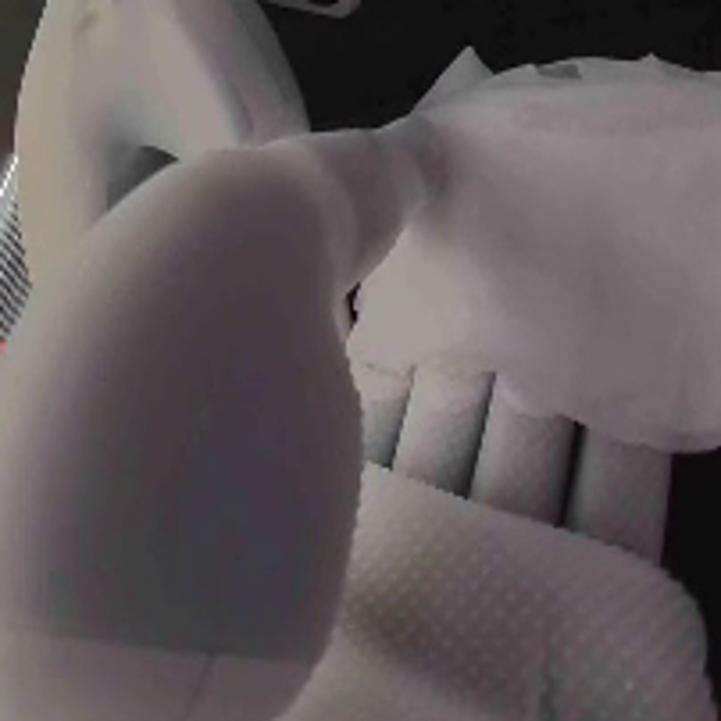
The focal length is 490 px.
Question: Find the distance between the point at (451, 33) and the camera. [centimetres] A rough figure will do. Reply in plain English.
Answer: 75 cm from the camera.

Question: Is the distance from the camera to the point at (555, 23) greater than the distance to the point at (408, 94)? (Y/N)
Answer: N.

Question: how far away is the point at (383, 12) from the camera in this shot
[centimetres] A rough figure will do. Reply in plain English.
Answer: It's about 83 cm away.

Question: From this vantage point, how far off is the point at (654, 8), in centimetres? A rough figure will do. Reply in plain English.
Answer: Close to 59 cm.

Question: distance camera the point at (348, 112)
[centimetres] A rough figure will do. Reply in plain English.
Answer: About 82 cm from the camera.

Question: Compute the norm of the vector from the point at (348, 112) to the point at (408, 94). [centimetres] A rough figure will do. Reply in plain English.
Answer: My estimate is 12 cm.

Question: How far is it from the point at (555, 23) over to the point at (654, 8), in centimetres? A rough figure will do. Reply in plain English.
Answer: Roughly 16 cm.

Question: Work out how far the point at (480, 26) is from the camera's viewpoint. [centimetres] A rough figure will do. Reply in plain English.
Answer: The depth is 73 cm.

